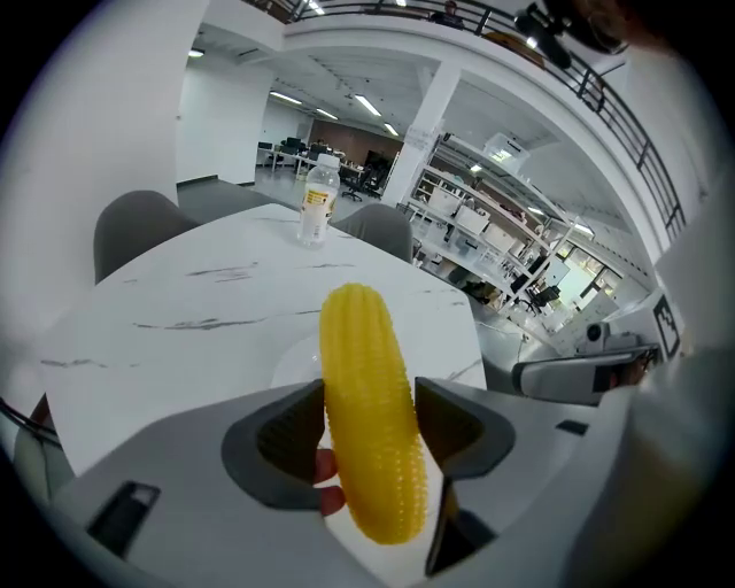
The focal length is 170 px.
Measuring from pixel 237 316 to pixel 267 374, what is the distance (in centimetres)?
9.7

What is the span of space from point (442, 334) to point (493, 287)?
2.527 meters

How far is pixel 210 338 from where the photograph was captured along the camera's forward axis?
172mm

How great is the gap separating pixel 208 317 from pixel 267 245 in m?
0.205

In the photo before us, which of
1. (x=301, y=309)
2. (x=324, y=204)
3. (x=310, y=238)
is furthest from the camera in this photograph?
(x=310, y=238)

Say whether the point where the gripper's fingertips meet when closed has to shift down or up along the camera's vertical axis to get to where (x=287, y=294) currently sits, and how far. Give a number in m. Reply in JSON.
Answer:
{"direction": "up", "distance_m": 0.054}

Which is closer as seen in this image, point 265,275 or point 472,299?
point 265,275

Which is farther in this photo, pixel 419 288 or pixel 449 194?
pixel 449 194

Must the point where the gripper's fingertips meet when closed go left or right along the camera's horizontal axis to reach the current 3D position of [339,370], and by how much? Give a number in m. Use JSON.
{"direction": "left", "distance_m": 0.023}

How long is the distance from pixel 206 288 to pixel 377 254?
394 mm

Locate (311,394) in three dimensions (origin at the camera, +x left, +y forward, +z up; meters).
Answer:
(0.027, 0.073, -0.047)

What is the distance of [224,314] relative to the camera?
20.1 centimetres

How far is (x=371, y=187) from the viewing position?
4.847m

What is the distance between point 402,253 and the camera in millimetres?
720

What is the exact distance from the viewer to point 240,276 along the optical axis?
256 millimetres

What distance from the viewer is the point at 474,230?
173.7 centimetres

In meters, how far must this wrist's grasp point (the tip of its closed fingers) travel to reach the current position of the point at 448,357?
0.228

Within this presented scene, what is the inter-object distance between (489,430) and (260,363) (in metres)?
0.220

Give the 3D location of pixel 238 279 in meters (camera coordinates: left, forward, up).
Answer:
(0.217, 0.250, 0.026)

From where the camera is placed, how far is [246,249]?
306 millimetres

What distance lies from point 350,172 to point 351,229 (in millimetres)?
5433

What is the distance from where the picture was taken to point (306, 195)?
297 millimetres

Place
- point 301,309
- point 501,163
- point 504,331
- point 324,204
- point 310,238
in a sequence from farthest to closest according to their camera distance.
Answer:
point 504,331
point 501,163
point 310,238
point 324,204
point 301,309

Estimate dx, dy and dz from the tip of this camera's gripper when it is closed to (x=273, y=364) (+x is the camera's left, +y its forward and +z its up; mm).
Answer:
(120, 75, -30)

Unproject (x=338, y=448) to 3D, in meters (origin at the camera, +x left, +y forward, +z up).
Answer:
(0.015, 0.070, -0.078)

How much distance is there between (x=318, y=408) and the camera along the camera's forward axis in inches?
3.05

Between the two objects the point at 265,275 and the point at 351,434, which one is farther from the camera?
the point at 265,275
